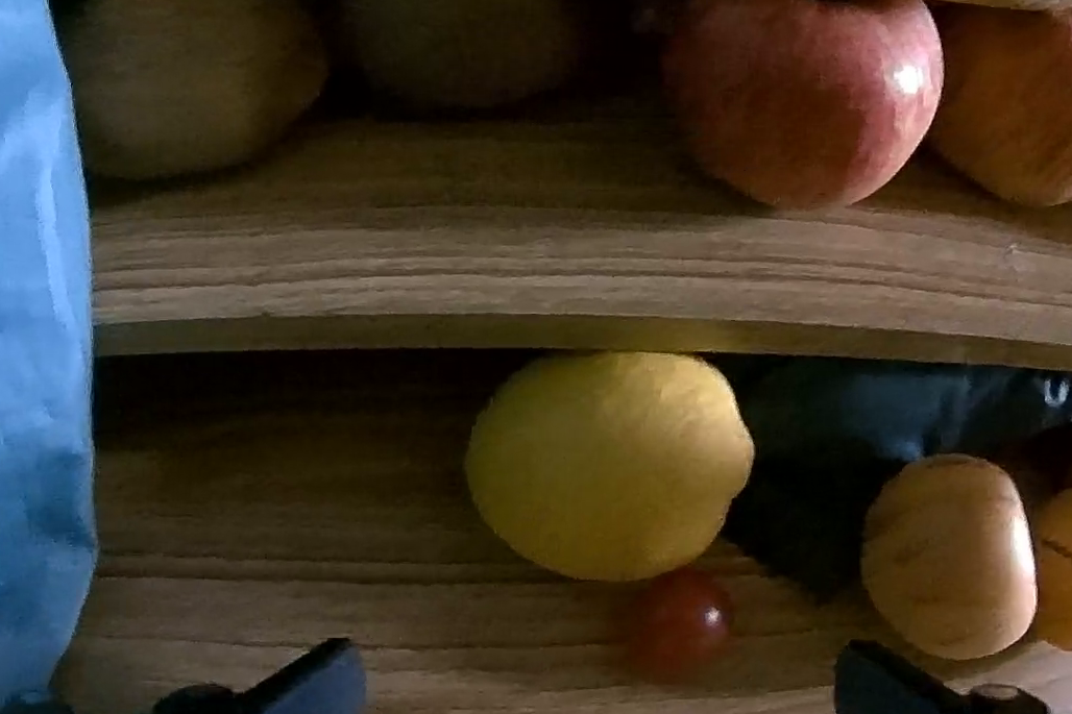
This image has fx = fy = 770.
If the photo is revealed on screen with an upward wipe, which of the small red cherry tomato at [677, 623] or the lemon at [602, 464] shows up first? Return JSON.
Answer:
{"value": "the small red cherry tomato"}
Should the robot plan a narrower path for the small red cherry tomato at [677, 623] than for the lemon? Return JSON.
Answer:
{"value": "yes"}
To photograph it on a seamless paper sweep, which of the lemon or the small red cherry tomato at [677, 623] would need the shorter sheet? Return JSON.
Answer:
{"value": "the small red cherry tomato"}
